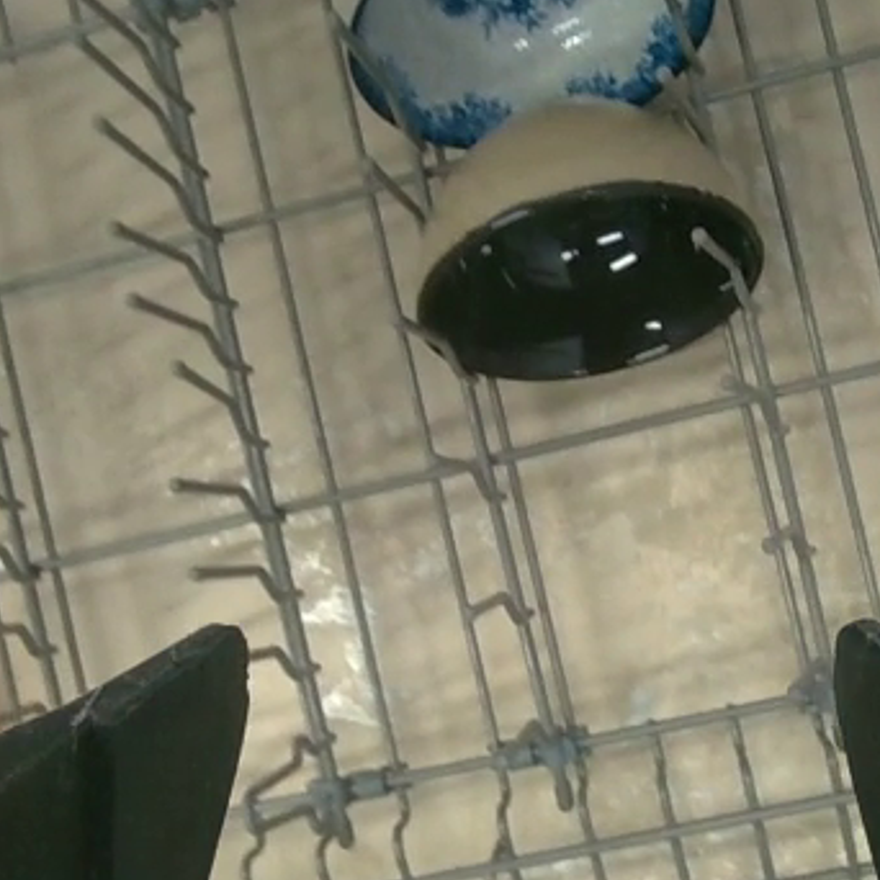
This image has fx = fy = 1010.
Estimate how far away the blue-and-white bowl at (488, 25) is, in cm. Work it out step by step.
Real size ≈ 12.0 cm
Opposite edges: (348, 25), (708, 25)
Size in pixels = 708 - 348 = 360 px
Depth = focal length · real size / size in pixels = 1010 · 12.0 / 360 = 33.7 cm
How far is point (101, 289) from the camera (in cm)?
42.2
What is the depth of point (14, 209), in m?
0.426
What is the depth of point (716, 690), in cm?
39.5
